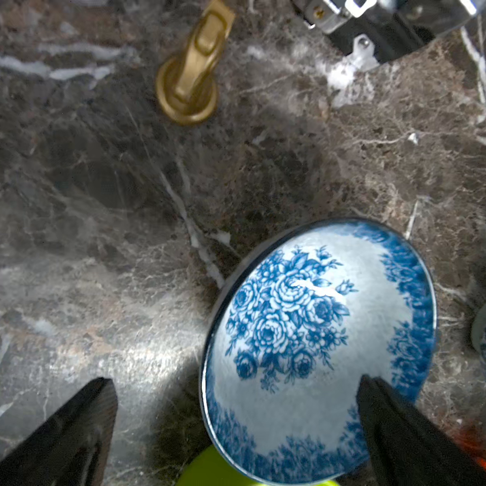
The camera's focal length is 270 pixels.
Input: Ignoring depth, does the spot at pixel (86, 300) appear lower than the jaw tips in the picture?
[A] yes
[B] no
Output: B
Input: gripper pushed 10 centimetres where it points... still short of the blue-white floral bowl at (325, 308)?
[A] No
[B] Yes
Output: A
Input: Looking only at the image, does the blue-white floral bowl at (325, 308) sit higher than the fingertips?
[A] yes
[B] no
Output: A
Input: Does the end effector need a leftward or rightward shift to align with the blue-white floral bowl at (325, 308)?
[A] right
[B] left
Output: A
